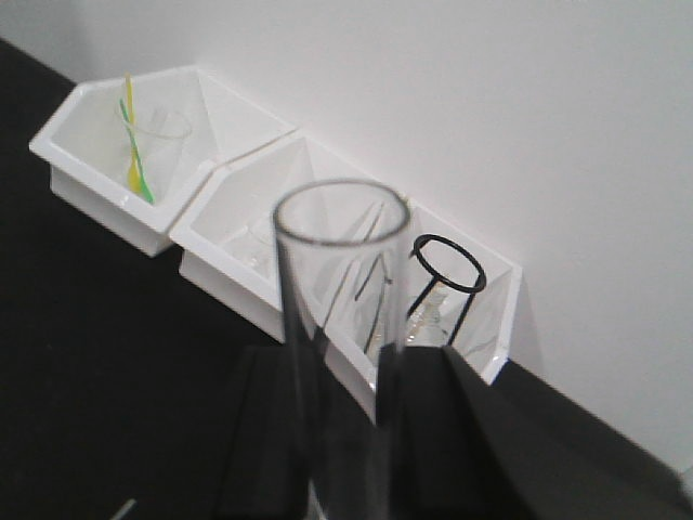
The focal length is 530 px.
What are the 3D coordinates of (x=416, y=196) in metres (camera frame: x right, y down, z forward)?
(0.083, -0.053, 0.639)

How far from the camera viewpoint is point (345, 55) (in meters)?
0.602

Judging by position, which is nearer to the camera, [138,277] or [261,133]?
[138,277]

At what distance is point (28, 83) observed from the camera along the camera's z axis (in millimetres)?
686

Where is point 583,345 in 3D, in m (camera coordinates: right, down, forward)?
(0.280, 0.123, 0.639)

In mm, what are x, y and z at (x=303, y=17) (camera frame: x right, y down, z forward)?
(-47, -249, 602)

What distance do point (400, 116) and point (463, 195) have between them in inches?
4.58

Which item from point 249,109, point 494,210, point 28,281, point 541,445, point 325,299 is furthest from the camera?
point 249,109

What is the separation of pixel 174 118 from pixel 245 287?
0.216m

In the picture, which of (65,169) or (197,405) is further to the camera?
(65,169)

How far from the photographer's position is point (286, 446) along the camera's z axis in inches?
3.19

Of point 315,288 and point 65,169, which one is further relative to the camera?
point 65,169

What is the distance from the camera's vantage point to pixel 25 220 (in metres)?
0.500

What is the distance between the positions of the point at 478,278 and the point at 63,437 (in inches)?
14.77

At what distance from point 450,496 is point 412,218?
0.561 meters

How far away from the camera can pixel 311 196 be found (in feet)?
0.361

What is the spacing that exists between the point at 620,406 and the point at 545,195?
0.921 feet

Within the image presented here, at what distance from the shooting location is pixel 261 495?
0.230 ft

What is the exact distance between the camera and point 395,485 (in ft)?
0.289

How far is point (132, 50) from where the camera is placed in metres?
0.691

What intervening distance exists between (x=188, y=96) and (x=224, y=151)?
7.6 centimetres

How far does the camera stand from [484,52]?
55.3 centimetres

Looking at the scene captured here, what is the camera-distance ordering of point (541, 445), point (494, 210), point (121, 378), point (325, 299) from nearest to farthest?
point (541, 445), point (325, 299), point (121, 378), point (494, 210)
